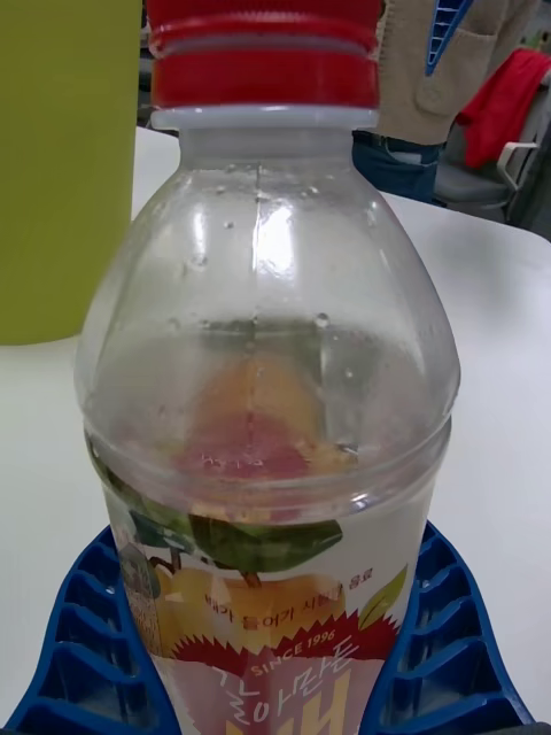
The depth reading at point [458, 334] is 43.3 cm.
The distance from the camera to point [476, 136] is 221.9 cm.
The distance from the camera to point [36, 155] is 24.6 cm.
